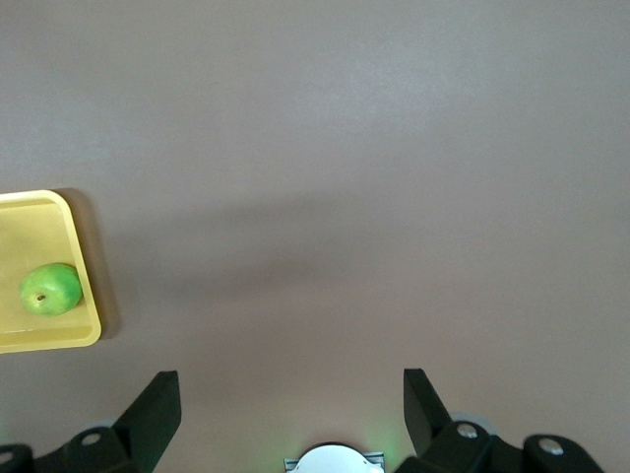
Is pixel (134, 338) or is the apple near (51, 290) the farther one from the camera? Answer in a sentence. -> Depth comparison of pixel (134, 338) and the apple near (51, 290): the farther is pixel (134, 338).
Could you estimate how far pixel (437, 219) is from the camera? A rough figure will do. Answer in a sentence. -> The scene depth at pixel (437, 219) is 0.58m.
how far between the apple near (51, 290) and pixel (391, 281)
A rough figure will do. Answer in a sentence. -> The Euclidean distance from the apple near (51, 290) to pixel (391, 281) measures 0.52m.
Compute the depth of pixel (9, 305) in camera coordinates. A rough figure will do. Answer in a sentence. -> The photo places pixel (9, 305) at a depth of 0.64m.
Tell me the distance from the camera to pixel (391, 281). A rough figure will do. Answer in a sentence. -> Pixel (391, 281) appears at a camera distance of 0.61m.
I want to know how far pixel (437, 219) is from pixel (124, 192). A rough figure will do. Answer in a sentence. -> Pixel (124, 192) lies at a distance from pixel (437, 219) of about 0.49m.
